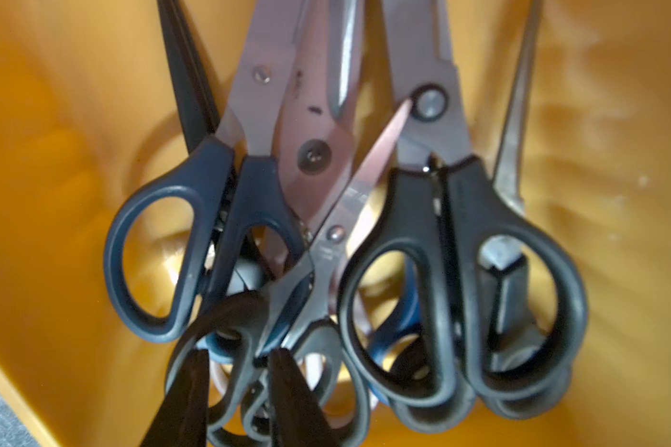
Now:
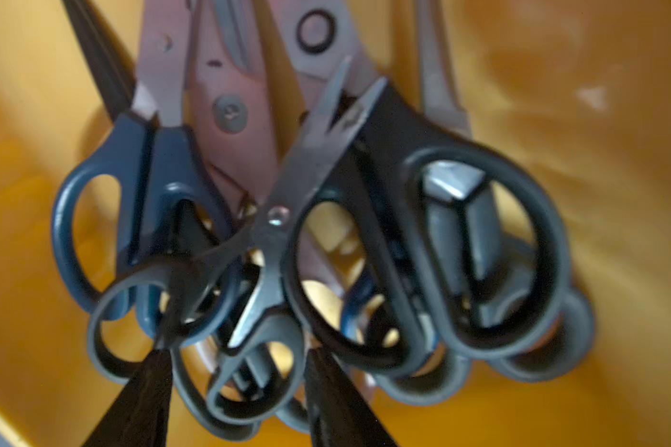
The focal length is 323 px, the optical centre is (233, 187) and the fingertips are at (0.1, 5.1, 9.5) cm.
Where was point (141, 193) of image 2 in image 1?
[218, 221]
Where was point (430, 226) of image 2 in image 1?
[480, 287]
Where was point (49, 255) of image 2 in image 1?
[98, 263]
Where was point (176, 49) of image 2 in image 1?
[275, 84]
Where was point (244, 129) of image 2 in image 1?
[324, 172]
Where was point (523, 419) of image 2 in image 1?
out of view
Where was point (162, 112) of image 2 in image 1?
[249, 139]
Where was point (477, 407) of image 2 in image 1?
[467, 437]
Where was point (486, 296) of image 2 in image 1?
[499, 347]
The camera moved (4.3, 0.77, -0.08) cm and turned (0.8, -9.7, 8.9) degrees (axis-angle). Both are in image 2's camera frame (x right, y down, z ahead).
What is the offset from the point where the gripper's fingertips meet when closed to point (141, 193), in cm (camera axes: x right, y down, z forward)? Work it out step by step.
Match in image 1: (218, 221)
Lens distortion: small
Without the rotation = (218, 221) rotated by (-0.8, 9.7, -8.9) degrees = (279, 224)
Parallax in x = 279 - 141 = 138 px
Pixels from centre = 279 - 233 = 46 px
Depth = (focal length × move right - pixels from centre × move ahead) / parallax = (323 × 4.3 - 46 × (-0.08)) / 138 = (1388.9 - (-3.68)) / 138 = 1392.58 / 138 = 10.1 cm
Right of the camera = (x - centre x) × depth / focal length = (141 - 233) × 10.1 / 323 = -2.9 cm
Down from the camera = (y - centre y) × depth / focal length = (193 - 187) × 10.1 / 323 = 0.2 cm
From the fingertips = (right, down, depth) - fingertips = (-2.9, 0.2, 10.1) - (0.1, 5.1, 9.5) = (-3.0, -4.9, 0.6) cm
If I closed now, would that point be between the fingertips? no
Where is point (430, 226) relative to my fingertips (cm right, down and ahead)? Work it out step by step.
Match in image 1: (480, 287)
Lens distortion: small
Without the rotation = (480, 287) rotated by (-0.8, 9.7, -8.9) degrees = (598, 258)
Parallax in x = 598 - 430 = 168 px
Pixels from centre = 598 - 233 = 365 px
Depth = (focal length × move right - pixels from centre × move ahead) / parallax = (323 × 4.3 - 365 × (-0.08)) / 168 = (1388.9 - (-29.2)) / 168 = 1418.1 / 168 = 8.4 cm
Right of the camera = (x - centre x) × depth / focal length = (430 - 233) × 8.4 / 323 = 5.1 cm
Down from the camera = (y - centre y) × depth / focal length = (226 - 187) × 8.4 / 323 = 1.0 cm
From the fingertips = (right, down, depth) - fingertips = (5.1, 1.0, 8.4) - (0.1, 5.1, 9.5) = (5.0, -4.1, -1.1) cm
If I closed now, would that point be between the fingertips? no
